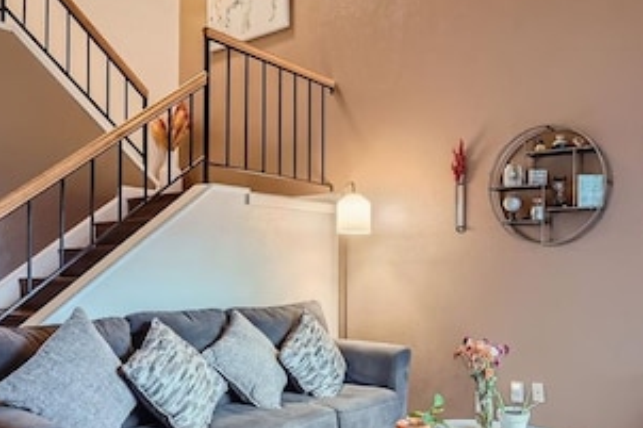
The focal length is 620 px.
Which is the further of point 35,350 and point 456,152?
point 456,152

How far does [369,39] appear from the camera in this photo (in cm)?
461

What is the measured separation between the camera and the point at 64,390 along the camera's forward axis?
243 centimetres

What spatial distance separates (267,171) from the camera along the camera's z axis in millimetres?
5210

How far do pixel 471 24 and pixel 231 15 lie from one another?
2.43m

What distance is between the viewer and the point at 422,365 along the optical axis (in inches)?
162

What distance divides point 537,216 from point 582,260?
14.6 inches

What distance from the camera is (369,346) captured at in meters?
3.67

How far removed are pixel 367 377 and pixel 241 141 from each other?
8.63 ft

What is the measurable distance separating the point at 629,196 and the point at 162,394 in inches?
103

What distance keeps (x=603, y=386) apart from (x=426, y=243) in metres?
1.45

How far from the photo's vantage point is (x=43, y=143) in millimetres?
4297

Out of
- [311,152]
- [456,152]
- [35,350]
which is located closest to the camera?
[35,350]

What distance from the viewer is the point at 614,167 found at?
11.0 ft

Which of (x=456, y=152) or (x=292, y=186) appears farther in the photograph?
(x=292, y=186)

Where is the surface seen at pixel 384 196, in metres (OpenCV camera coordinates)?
(0.47, -0.11, 4.43)

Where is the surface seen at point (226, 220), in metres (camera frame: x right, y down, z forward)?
(-0.55, 0.05, 3.88)

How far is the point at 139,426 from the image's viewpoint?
2.78 m

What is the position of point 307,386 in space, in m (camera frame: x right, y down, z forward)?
(-0.06, 0.95, 3.36)

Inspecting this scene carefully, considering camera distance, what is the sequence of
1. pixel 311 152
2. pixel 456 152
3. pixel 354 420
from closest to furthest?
pixel 354 420, pixel 456 152, pixel 311 152

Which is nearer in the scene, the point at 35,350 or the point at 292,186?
the point at 35,350

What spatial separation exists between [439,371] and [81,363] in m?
2.33

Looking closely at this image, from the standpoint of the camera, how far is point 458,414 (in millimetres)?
3935
